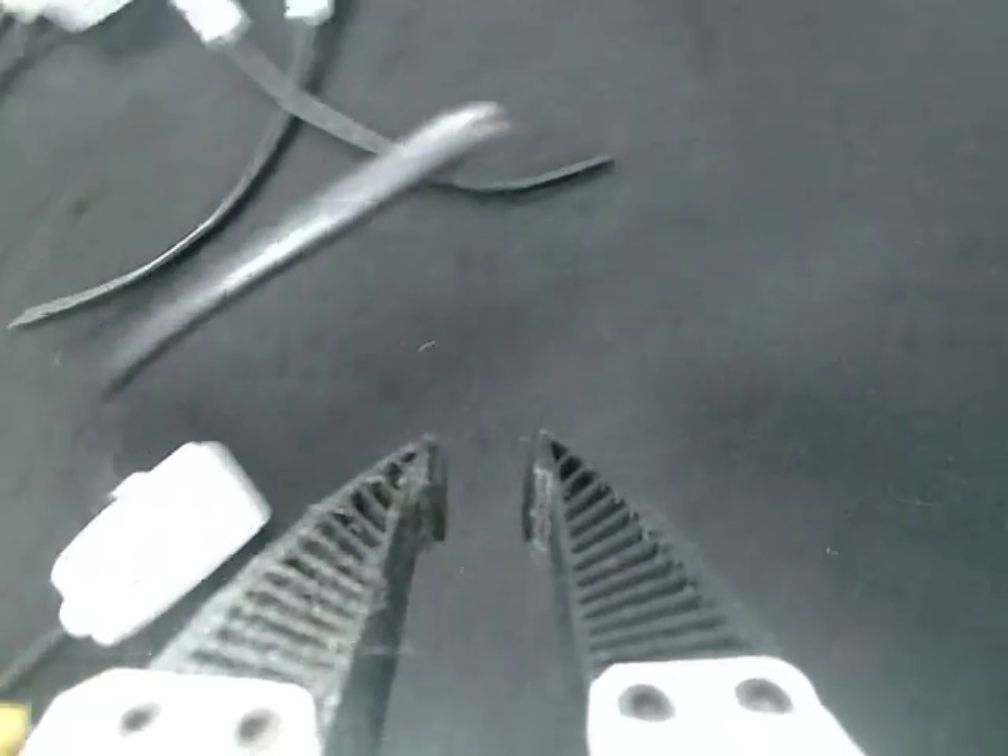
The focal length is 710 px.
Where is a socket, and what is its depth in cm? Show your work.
Position in the image: (158, 536)
Edges: (110, 497), (189, 591)
Size in pixels = √((189 - 110)² + (591 - 497)²) = 123 px
Actual size ≈ 3.4 cm
Depth = focal length · actual size / size in pixels = 710 · 3.4 / 123 = 19.6 cm
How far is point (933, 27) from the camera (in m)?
0.211
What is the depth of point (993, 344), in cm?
20.1
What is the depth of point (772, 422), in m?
0.203
